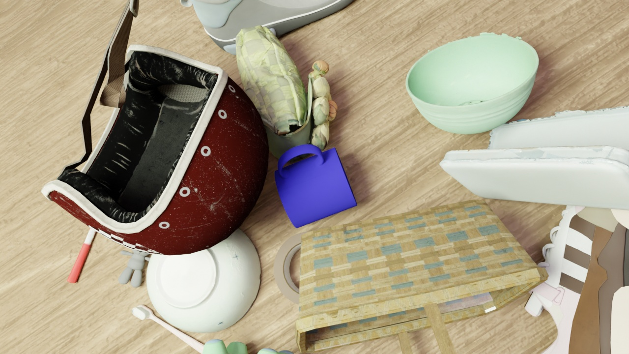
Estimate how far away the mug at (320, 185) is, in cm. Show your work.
Edges: (296, 146), (323, 218)
Physical span: about 9.8 cm
Span in the image = sqrt((323 - 296)^2 + (218 - 146)^2) = 77 px
Focal length: about 450 px
Distance from the camera = focal length * physical span / span in the image = 450 * 9.8 / 77 = 57.3 cm
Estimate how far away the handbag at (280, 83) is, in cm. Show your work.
Edges: (251, 27), (278, 158)
Physical span: about 17.8 cm
Span in the image = sqrt((278 - 251)^2 + (158 - 27)^2) = 134 px
Distance from the camera = focal length * physical span / span in the image = 450 * 17.8 / 134 = 59.8 cm
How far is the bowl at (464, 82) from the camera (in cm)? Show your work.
Edges: (406, 81), (535, 81)
Physical span: about 16.0 cm
Span in the image = 535 - 406 = 129 px
Distance from the camera = focal length * physical span / span in the image = 450 * 16.0 / 129 = 55.8 cm
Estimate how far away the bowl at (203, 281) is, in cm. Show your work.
Edges: (145, 281), (260, 281)
Physical span: about 15.0 cm
Span in the image = 260 - 145 = 115 px
Distance from the camera = focal length * physical span / span in the image = 450 * 15.0 / 115 = 58.7 cm
